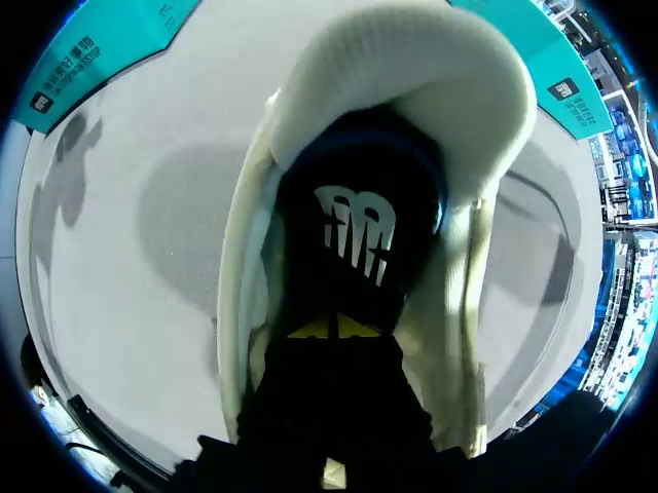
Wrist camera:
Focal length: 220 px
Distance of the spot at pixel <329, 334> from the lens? 8.2 cm
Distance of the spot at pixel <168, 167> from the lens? 12.0 cm
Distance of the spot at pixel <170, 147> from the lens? 12.0 cm
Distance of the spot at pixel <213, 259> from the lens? 12.6 cm
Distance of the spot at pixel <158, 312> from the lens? 11.8 cm
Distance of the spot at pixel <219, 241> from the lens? 12.6 cm
